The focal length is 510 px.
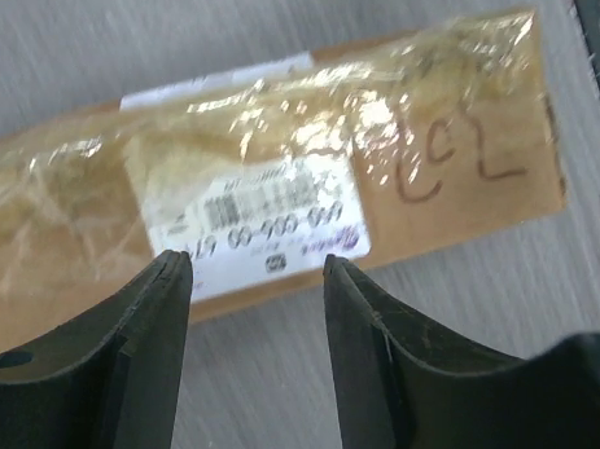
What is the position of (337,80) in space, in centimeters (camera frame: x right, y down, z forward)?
(1.3, -4.9, 17.1)

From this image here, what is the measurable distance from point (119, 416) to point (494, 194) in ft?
0.495

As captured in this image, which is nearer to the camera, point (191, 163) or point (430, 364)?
point (430, 364)

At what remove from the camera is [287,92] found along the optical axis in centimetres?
17.0

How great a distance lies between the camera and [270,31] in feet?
0.758

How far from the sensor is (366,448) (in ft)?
0.310

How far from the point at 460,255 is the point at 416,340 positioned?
7.55 inches

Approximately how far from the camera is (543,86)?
0.180m

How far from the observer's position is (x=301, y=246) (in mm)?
179

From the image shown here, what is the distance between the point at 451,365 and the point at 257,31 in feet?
0.642

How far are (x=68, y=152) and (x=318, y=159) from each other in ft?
0.275

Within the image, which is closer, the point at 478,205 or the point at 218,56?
the point at 478,205

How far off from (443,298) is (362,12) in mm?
149

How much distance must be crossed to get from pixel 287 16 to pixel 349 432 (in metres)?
0.185

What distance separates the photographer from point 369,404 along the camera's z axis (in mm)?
91

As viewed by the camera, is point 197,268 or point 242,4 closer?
point 197,268

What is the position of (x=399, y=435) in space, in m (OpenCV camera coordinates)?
(0.014, 0.029, 0.072)

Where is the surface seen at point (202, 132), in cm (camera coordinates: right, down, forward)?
(-3.3, -3.1, 17.0)

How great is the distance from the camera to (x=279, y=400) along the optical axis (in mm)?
269

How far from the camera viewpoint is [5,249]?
16.5 cm

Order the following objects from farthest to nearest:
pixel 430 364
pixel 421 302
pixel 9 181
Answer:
pixel 421 302
pixel 9 181
pixel 430 364

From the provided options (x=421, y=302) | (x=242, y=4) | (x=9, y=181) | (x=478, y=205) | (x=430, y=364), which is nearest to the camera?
(x=430, y=364)

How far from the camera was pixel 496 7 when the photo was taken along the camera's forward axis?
243mm
